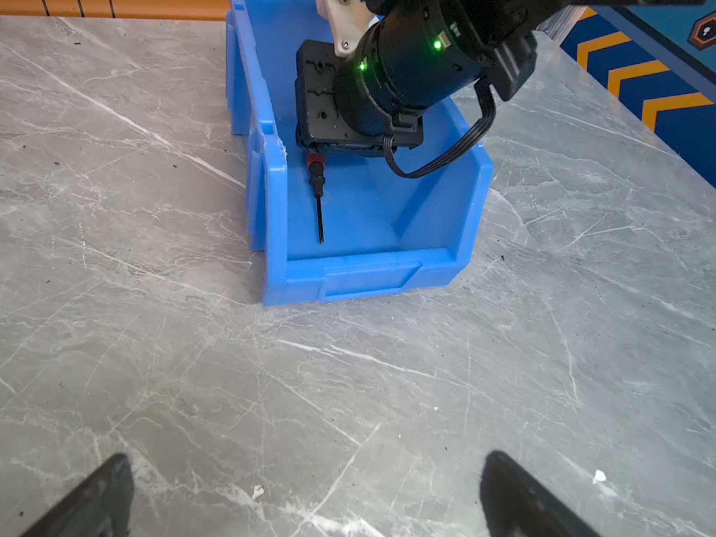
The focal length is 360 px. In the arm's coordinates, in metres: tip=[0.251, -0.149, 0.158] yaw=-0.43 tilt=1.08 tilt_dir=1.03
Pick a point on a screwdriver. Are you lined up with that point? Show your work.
Screwdriver: at (317, 176)
Where the gripper would land if lowered vertically: (260, 510)
Offset right in the image ≈ 0.031 m
Offset up in the image ≈ 0.237 m
Image right, in the arm's axes = (cos(yaw), sin(yaw)) = (cos(-0.43), sin(-0.43)) = (0.909, -0.417)
Image up, in the arm's axes = (-sin(yaw), cos(yaw)) = (0.417, 0.909)
Move = offset right · image right + offset up · image up = 0.031 · (0.909, -0.417) + 0.237 · (0.417, 0.909) = (0.127, 0.203) m
New position = tip + move = (0.251, -0.149) + (0.127, 0.203) = (0.378, 0.054) m
Length of the move = √(0.127² + 0.203²) = 0.239 m
Lined up (within 0.02 m)? 0.239 ≥ 0.02, so no
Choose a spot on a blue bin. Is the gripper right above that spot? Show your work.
Blue bin: at (403, 225)
Where the gripper would land if lowered vertically: (260, 510)
Offset right in the image ≈ 0.110 m
Offset up in the image ≈ 0.201 m
Image right, in the arm's axes = (cos(yaw), sin(yaw)) = (cos(-0.43), sin(-0.43)) = (0.909, -0.417)
Image up, in the arm's axes = (-sin(yaw), cos(yaw)) = (0.417, 0.909)
Move = offset right · image right + offset up · image up = 0.110 · (0.909, -0.417) + 0.201 · (0.417, 0.909) = (0.184, 0.137) m
New position = tip + move = (0.251, -0.149) + (0.184, 0.137) = (0.435, -0.012) m
Length of the move = √(0.184² + 0.137²) = 0.229 m
Lined up (within 0.02 m)? 0.229 ≥ 0.02, so no
